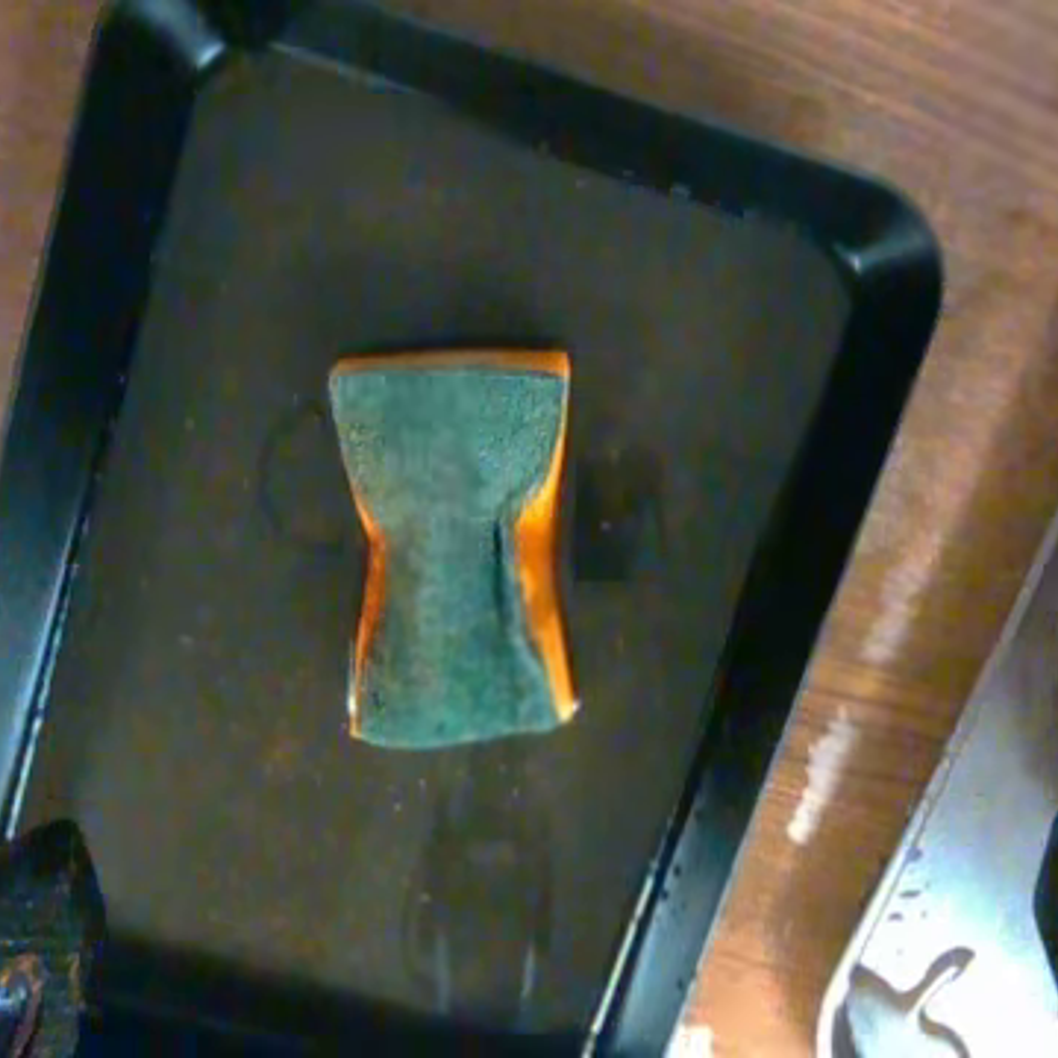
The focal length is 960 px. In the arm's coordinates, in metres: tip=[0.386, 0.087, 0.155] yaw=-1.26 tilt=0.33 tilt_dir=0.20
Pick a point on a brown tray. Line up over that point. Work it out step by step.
Brown tray: pixel (1015, 794)
Where the gripper would land: (551, 591)
Error right in the image ≈ 0.135 m
Error up in the image ≈ -0.064 m
Image right, in the arm's axes = (cos(yaw), sin(yaw)) = (cos(-1.26), sin(-1.26)) = (0.306, -0.952)
Image up, in the arm's axes = (-sin(yaw), cos(yaw)) = (0.952, 0.306)
Move = error right * image right + error up * image up = 0.135 * (0.306, -0.952) + (-0.064) * (0.952, 0.306) = (-0.020, -0.148) m
Target = tip + move = (0.386, 0.087) + (-0.020, -0.148) = (0.366, -0.061) m
Distance to move = sqrt((-0.020)^2 + (-0.148)^2) = 0.149 m
Lined up before moving (within 0.02 m)? 0.149 >= 0.02, so no
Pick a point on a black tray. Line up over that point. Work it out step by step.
Black tray: pixel (812, 504)
Where the gripper would land: (551, 591)
Error right in the image ≈ 0.070 m
Error up in the image ≈ 0.021 m
Image right, in the arm's axes = (cos(yaw), sin(yaw)) = (cos(-1.26), sin(-1.26)) = (0.306, -0.952)
Image up, in the arm's axes = (-sin(yaw), cos(yaw)) = (0.952, 0.306)
Move = error right * image right + error up * image up = 0.070 * (0.306, -0.952) + 0.021 * (0.952, 0.306) = (0.041, -0.060) m
Target = tip + move = (0.386, 0.087) + (0.041, -0.060) = (0.427, 0.027) m
Distance to move = sqrt(0.041^2 + (-0.060)^2) = 0.073 m
Lined up before moving (within 0.02 m)? 0.073 >= 0.02, so no
